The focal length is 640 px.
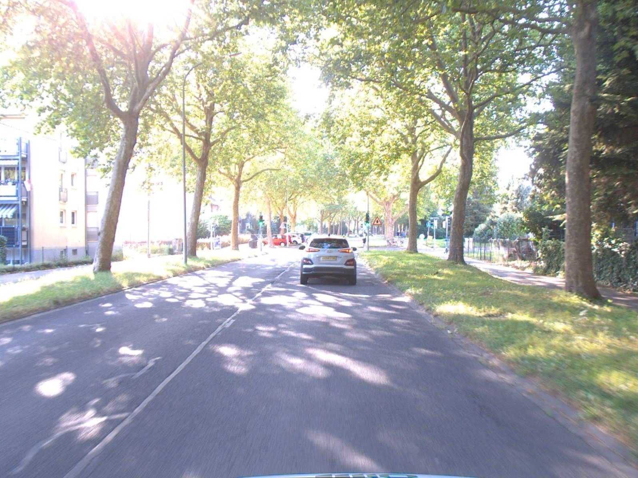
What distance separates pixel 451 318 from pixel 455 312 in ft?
2.39

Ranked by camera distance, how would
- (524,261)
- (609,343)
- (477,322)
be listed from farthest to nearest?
(524,261), (477,322), (609,343)

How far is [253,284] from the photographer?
20.6 meters

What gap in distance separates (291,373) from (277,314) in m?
5.52

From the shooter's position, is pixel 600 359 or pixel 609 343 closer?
pixel 600 359

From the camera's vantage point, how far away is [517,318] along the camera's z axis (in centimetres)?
1053

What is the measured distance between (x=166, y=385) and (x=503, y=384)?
11.4 feet

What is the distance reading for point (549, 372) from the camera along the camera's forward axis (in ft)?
22.1

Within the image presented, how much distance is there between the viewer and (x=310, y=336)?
987cm

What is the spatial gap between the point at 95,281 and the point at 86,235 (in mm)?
34150

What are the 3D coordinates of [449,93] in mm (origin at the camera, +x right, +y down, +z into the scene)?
(5795, -6182, 28526)

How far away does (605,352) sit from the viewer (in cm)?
746

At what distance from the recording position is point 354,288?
18.8 metres

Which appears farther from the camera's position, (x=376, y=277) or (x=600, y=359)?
(x=376, y=277)

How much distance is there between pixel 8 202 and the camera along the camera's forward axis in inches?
1630

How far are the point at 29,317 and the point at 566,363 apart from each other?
30.3ft

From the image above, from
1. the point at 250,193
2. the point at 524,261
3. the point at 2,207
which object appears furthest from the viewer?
the point at 250,193

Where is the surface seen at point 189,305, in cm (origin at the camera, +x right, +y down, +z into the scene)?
(-282, 139, 1415)

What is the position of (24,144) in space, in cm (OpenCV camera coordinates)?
(-1898, -581, 4187)

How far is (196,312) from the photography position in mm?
12710

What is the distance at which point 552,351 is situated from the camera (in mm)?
7756

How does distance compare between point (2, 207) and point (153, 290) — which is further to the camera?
point (2, 207)

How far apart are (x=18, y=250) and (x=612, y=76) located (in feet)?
128
